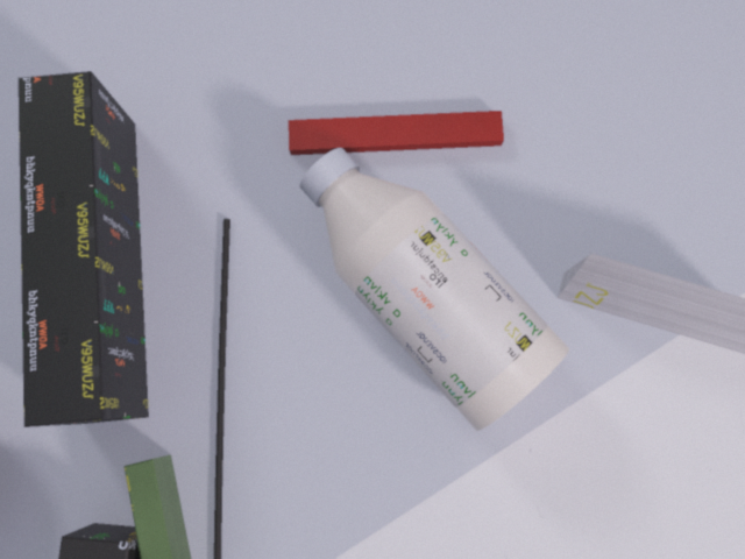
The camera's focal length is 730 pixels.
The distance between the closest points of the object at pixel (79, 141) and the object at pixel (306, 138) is 0.086 metres.
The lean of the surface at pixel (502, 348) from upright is 89 deg.
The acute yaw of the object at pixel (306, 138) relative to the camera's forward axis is 88 deg.
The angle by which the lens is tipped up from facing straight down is 10 deg.
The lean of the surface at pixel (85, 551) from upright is 90 deg.
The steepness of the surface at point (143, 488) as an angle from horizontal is 0 deg.
